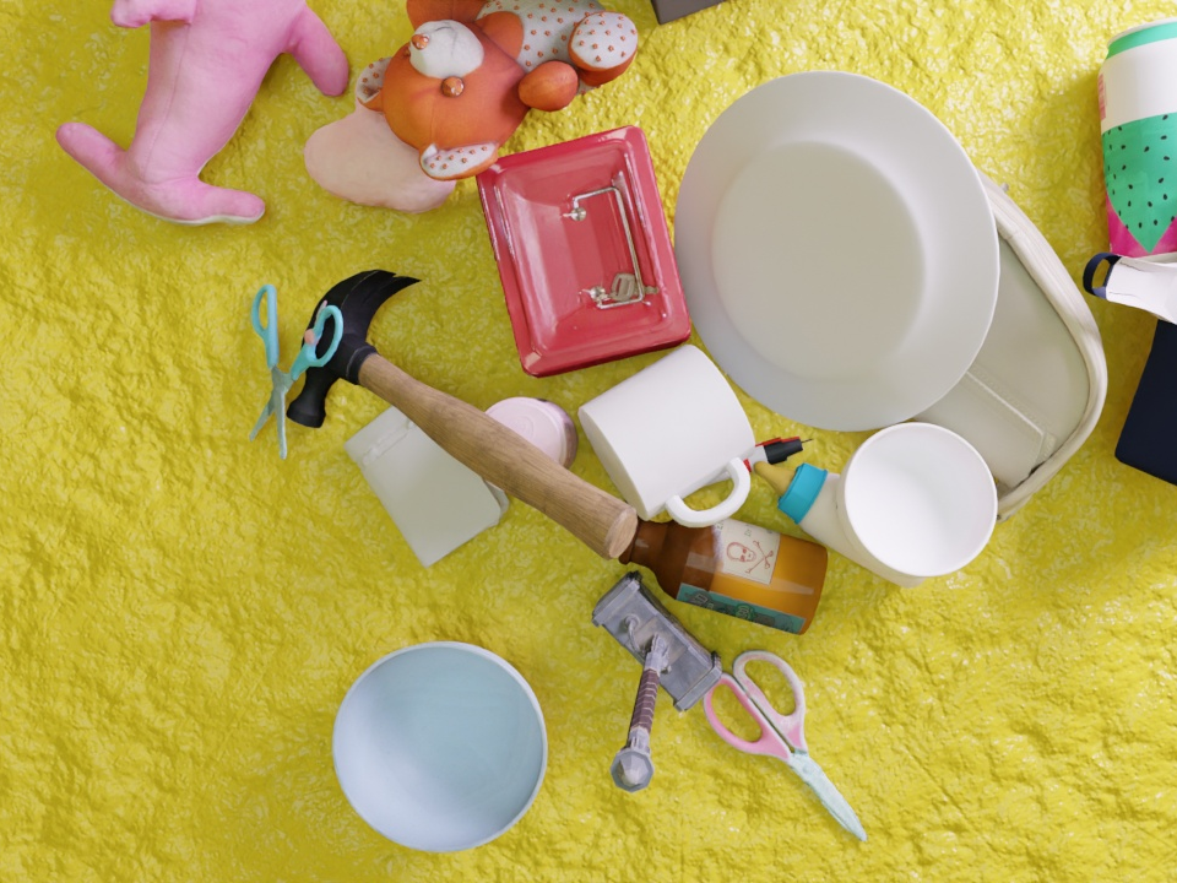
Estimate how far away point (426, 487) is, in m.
0.82
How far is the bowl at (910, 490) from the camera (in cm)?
76.7
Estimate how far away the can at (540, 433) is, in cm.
80.5
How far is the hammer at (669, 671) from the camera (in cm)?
68.7
